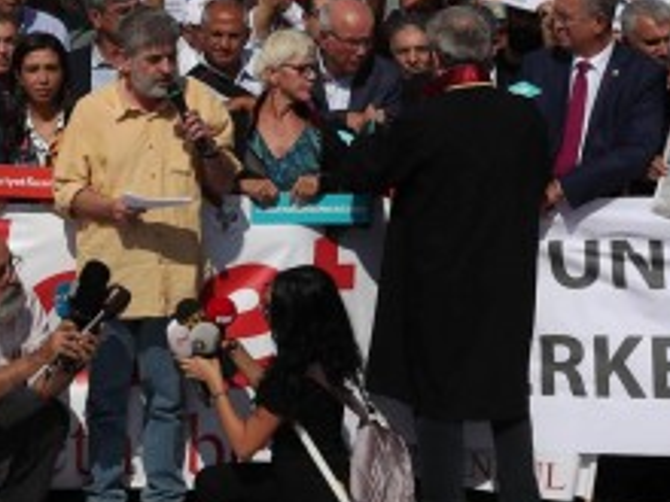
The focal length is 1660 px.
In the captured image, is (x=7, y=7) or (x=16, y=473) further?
(x=7, y=7)

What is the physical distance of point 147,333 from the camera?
6.06 meters

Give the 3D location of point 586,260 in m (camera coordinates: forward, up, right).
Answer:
(6.62, -0.03, 0.96)

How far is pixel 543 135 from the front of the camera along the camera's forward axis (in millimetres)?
6135

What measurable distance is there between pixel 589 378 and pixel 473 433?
515 millimetres

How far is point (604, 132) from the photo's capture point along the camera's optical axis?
6694mm

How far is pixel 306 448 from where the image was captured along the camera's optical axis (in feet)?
18.8

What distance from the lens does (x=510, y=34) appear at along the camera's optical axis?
9.21 m

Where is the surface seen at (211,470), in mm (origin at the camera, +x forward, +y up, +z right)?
(6024, -787, -445)

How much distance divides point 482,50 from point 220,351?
4.68ft

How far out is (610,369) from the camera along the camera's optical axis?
21.7 ft

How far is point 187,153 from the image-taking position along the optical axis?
5934 millimetres

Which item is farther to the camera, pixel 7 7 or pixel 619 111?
pixel 7 7

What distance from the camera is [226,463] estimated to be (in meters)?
6.19

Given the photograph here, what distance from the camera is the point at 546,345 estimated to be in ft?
21.7

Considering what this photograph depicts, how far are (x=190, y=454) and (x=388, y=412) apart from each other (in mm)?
811

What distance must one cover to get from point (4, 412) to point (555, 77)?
8.59 feet

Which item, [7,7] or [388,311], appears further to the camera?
[7,7]

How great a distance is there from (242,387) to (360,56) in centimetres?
151

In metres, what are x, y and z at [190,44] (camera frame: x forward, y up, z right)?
(8.42, 1.05, -0.73)

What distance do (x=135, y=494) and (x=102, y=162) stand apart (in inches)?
56.6
